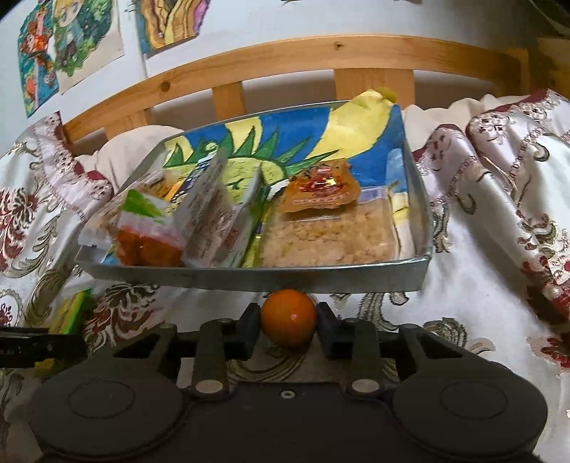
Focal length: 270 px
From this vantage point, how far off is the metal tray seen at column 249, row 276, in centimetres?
It's 17.2 cm away.
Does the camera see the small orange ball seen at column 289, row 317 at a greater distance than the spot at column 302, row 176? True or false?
false
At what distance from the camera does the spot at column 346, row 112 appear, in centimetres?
Somewhere near 30.2 cm.
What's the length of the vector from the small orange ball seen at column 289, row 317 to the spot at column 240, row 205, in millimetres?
Approximately 105 mm.
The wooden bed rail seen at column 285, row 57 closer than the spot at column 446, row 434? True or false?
false
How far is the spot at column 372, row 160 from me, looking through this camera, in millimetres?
I'd say 253 mm.
